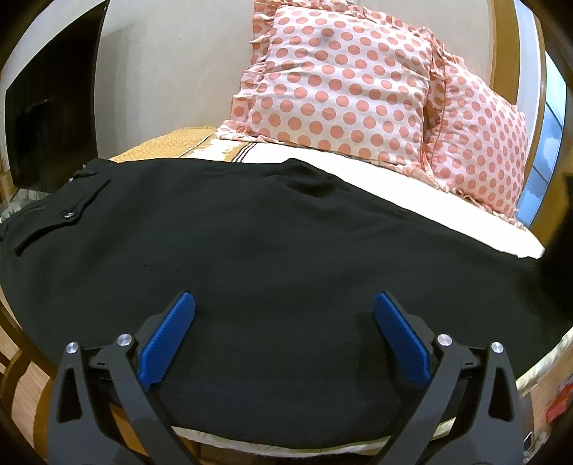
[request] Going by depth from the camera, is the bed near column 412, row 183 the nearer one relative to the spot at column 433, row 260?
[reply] Nope.
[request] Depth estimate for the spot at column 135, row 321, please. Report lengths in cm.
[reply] Maybe 9.2 centimetres.
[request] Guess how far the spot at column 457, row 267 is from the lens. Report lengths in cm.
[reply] Somewhere near 15.8 centimetres.
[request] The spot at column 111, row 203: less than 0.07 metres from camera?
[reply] Nope.
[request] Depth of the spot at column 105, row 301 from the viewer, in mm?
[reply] Approximately 94 millimetres.
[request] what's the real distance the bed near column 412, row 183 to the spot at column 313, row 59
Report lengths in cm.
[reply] 33.9 centimetres
